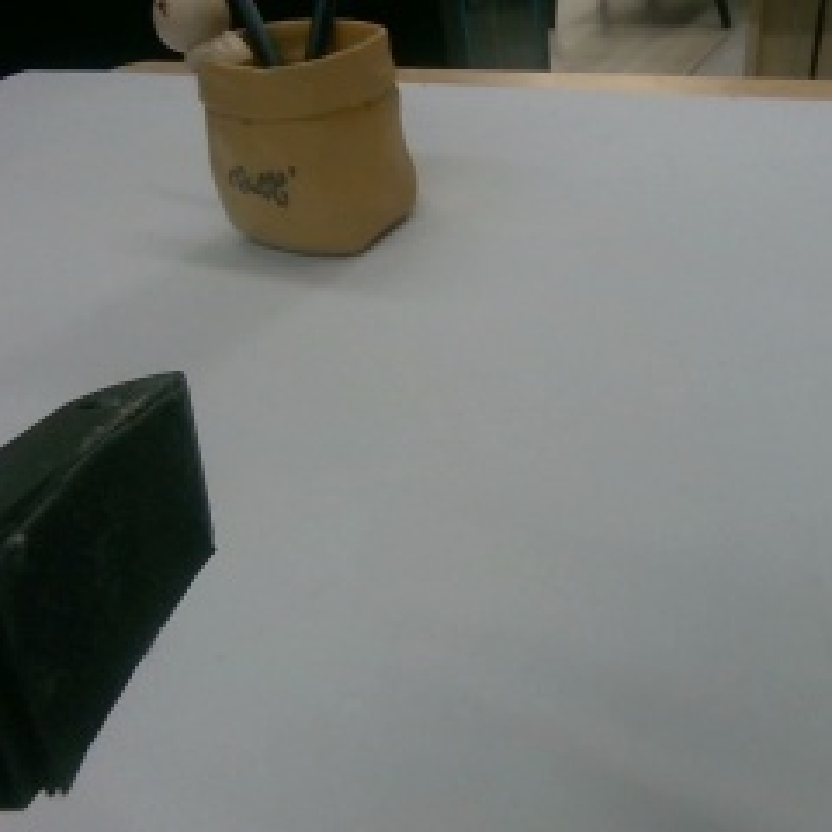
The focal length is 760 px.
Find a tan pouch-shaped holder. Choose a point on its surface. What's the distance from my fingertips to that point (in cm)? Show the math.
Where the fingertips would meet: pixel (585, 459), depth ≈ 11.2 cm
Tan pouch-shaped holder: pixel (306, 147), depth ≈ 28.6 cm
Ahead = object depth − fingertip depth = 28.6 − 11.2 = 17.4 cm
Right of the fingertips ≈ -9.2 cm
Down from the fingertips ≈ -10.9 cm
Straight-line distance = √(ahead² + right² + down²) = √(17.4² + (-9.2)² + (-10.9)²) = 22.5 cm
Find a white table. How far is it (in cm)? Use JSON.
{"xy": [695, 313], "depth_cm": 25.6}
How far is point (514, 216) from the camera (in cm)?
33.1
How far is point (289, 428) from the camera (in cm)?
23.2
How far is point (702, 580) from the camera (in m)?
0.172
